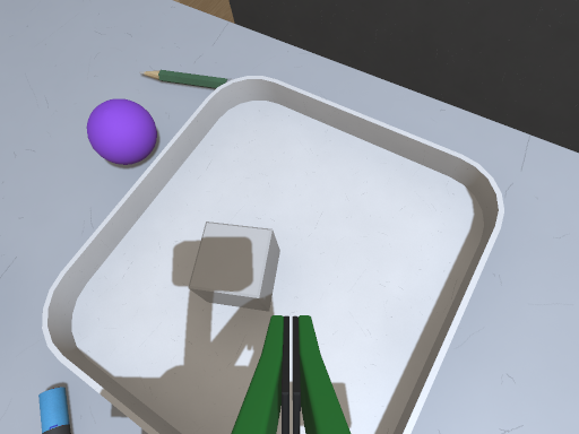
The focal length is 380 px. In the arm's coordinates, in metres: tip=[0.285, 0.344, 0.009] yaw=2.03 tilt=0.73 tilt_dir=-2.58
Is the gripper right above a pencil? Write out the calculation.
Pencil: at (187, 78)
Going straight down, the gripper lands at: (306, 357)
Error right in the picture ≈ -0.099 m
Error up in the picture ≈ 0.228 m
Picture right, in the arm's axes = (cos(yaw), sin(yaw)) = (cos(2.03), sin(2.03)) = (-0.443, 0.896)
Picture up, in the arm's axes = (-sin(yaw), cos(yaw)) = (-0.896, -0.443)
Move = error right × picture right + error up × picture up = -0.099 × (-0.443, 0.896) + 0.228 × (-0.896, -0.443) = (-0.160, -0.190) m
Target = tip + move = (0.285, 0.344) + (-0.160, -0.190) = (0.125, 0.154) m
Distance to move = √((-0.160)² + (-0.190)²) = 0.248 m
Lined up (within 0.02 m)? 0.248 ≥ 0.02, so no
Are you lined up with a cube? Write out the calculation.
Cube: at (235, 266)
Going straight down, the gripper lands at: (306, 357)
Error right in the picture ≈ -0.037 m
Error up in the picture ≈ 0.046 m
Picture right, in the arm's axes = (cos(yaw), sin(yaw)) = (cos(2.03), sin(2.03)) = (-0.443, 0.896)
Picture up, in the arm's axes = (-sin(yaw), cos(yaw)) = (-0.896, -0.443)
Move = error right × picture right + error up × picture up = -0.037 × (-0.443, 0.896) + 0.046 × (-0.896, -0.443) = (-0.025, -0.054) m
Target = tip + move = (0.285, 0.344) + (-0.025, -0.054) = (0.260, 0.290) m
Distance to move = √((-0.025)² + (-0.054)²) = 0.060 m
Lined up (within 0.02 m)? 0.060 ≥ 0.02, so no
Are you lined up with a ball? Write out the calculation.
Ball: at (121, 131)
Going straight down, the gripper lands at: (306, 357)
Error right in the picture ≈ -0.126 m
Error up in the picture ≈ 0.148 m
Picture right, in the arm's axes = (cos(yaw), sin(yaw)) = (cos(2.03), sin(2.03)) = (-0.443, 0.896)
Picture up, in the arm's axes = (-sin(yaw), cos(yaw)) = (-0.896, -0.443)
Move = error right × picture right + error up × picture up = -0.126 × (-0.443, 0.896) + 0.148 × (-0.896, -0.443) = (-0.077, -0.178) m
Target = tip + move = (0.285, 0.344) + (-0.077, -0.178) = (0.208, 0.166) m
Distance to move = √((-0.077)² + (-0.178)²) = 0.194 m
Lined up (within 0.02 m)? 0.194 ≥ 0.02, so no
